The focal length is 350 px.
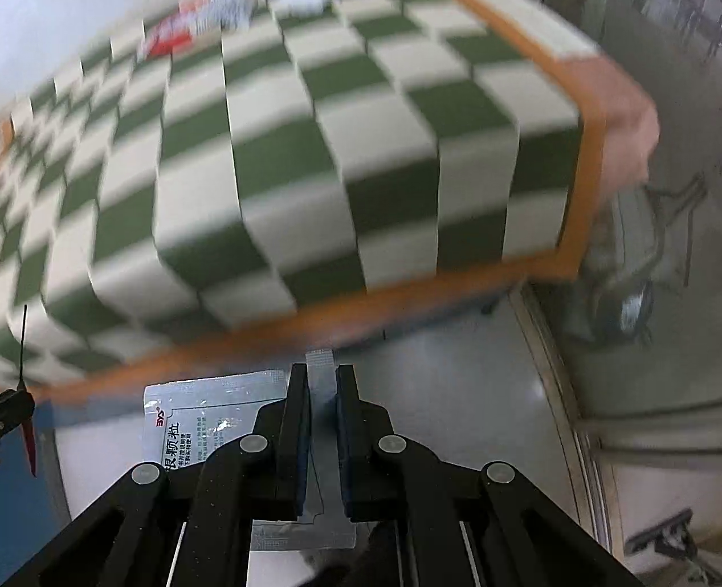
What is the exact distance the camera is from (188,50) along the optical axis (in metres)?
0.35

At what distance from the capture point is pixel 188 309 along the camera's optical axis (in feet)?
1.03

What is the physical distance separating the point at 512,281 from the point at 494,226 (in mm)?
100

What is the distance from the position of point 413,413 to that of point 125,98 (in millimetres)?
966

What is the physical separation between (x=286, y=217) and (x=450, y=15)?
1.079 ft

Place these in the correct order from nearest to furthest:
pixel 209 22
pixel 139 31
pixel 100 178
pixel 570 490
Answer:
pixel 100 178
pixel 209 22
pixel 139 31
pixel 570 490

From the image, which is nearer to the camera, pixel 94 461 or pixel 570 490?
pixel 570 490

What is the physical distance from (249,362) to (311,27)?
44.2 cm

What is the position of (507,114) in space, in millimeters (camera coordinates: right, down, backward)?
(126, -146, -247)

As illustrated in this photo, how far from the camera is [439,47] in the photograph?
0.944ft

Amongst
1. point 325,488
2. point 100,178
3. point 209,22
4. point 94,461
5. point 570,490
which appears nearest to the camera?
point 325,488

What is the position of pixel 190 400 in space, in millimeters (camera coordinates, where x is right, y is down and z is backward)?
(-69, 44, -126)

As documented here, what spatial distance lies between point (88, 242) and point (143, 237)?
76 millimetres

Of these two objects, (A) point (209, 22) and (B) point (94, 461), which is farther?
(B) point (94, 461)

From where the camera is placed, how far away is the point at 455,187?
27.9 cm

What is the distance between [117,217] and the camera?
25.7 cm

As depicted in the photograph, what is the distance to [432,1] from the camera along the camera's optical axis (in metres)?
0.33

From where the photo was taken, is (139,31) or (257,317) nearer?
(257,317)

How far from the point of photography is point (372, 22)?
319mm

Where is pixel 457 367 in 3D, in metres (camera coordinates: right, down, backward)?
(0.280, 0.212, -0.967)

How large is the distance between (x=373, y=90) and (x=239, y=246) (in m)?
0.18

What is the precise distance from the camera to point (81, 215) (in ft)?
0.88

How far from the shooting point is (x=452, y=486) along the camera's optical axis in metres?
0.07
